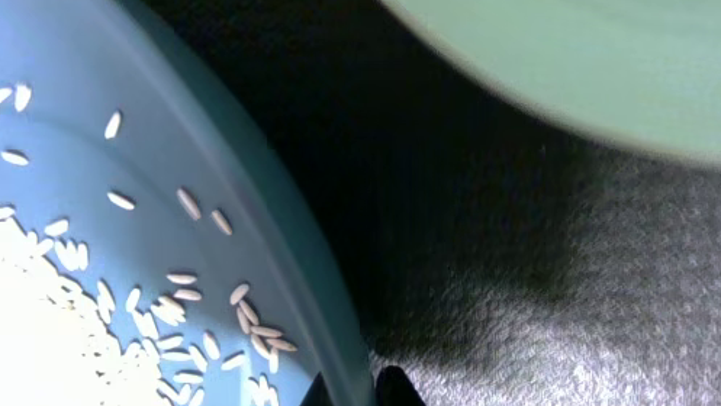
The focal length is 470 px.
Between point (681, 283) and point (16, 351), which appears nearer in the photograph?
point (681, 283)

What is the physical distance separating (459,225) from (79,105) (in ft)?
0.273

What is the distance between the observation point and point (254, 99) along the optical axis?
9.6cm

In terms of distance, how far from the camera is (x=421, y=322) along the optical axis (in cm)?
9.9

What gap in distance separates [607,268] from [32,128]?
12.3 cm

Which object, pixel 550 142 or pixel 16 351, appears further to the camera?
pixel 16 351

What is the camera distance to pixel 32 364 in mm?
120

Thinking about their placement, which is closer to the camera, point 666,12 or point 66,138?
point 666,12

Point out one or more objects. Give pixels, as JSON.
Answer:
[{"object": "mint-green bowl", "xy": [592, 36]}]

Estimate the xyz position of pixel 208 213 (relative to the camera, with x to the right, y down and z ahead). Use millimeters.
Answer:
(-32, 2, 100)

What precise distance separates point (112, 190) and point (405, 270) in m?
0.066

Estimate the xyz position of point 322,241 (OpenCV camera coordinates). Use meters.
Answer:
(-0.008, 0.008, 0.097)

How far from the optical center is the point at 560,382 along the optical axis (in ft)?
0.312

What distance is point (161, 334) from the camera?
110 mm

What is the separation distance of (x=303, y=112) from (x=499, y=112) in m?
0.037

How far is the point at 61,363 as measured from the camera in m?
0.118

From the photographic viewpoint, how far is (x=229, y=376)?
0.355 feet

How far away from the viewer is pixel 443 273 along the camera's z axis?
0.313 ft
